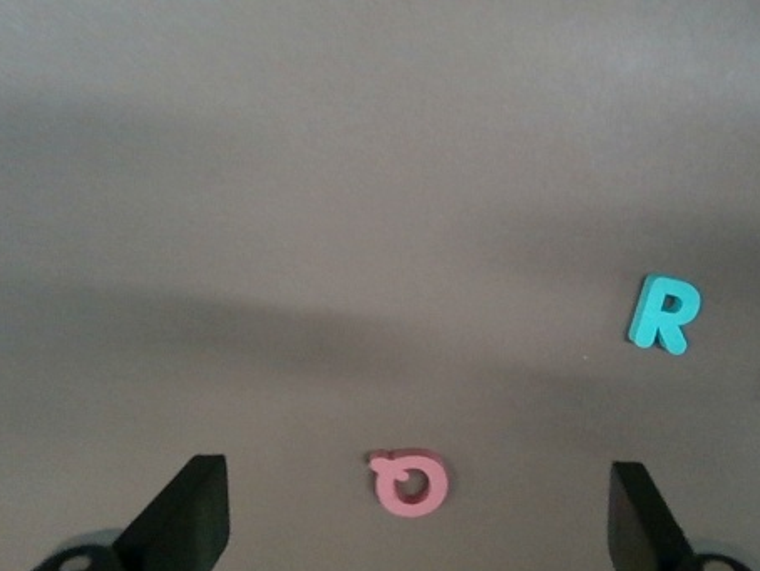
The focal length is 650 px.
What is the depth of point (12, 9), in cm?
24.7
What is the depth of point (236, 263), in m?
0.277
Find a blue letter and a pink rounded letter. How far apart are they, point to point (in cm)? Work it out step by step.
Blue letter: pixel (668, 302), depth ≈ 29.7 cm
Pink rounded letter: pixel (394, 466), depth ≈ 29.7 cm
Offset in the image plane ≈ 14.6 cm
Depth offset = 29.7 - 29.7 = 0.0 cm
Straight-line distance = √(offset in the image plane² + depth offset²) = √(14.6² + 0.0²) = 14.6 cm
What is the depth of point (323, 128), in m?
0.268
